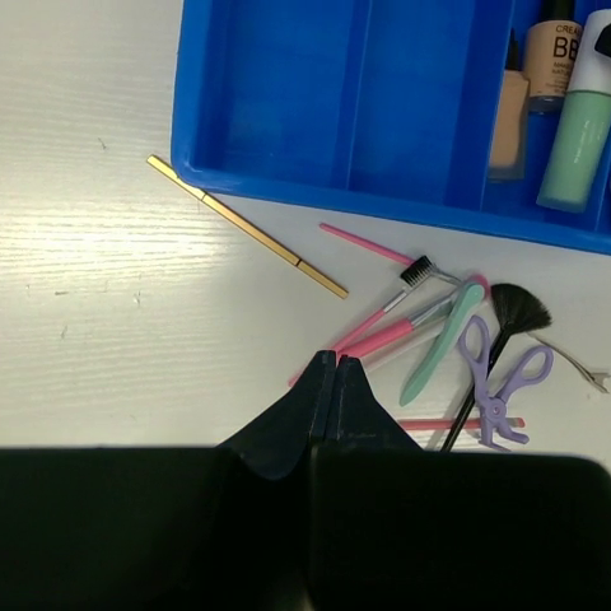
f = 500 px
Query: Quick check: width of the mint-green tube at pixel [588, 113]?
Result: about 3.1 centimetres
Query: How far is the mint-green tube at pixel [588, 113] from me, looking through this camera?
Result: about 30.8 centimetres
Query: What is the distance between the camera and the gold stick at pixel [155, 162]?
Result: about 31.0 centimetres
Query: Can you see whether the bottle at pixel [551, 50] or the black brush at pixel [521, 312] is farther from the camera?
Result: the black brush
